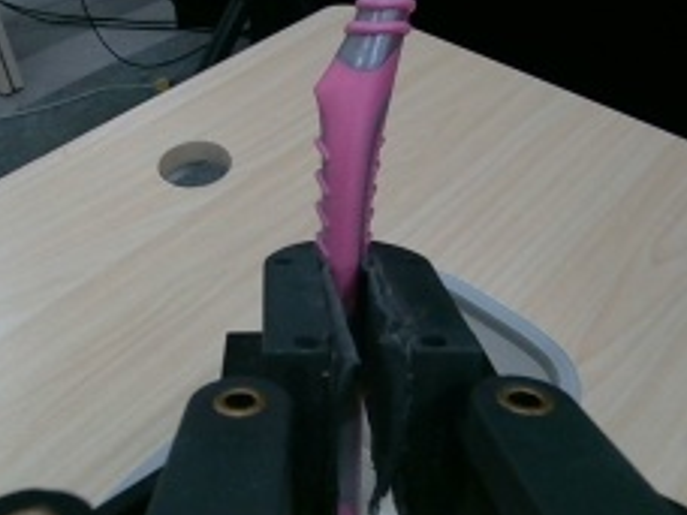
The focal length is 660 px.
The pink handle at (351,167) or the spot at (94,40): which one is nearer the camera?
pink handle at (351,167)
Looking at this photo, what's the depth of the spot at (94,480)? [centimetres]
28.5
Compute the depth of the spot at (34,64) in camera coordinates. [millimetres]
1638
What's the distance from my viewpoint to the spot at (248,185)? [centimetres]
42.6
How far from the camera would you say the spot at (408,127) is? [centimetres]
47.2
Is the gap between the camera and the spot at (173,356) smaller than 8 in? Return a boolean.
false
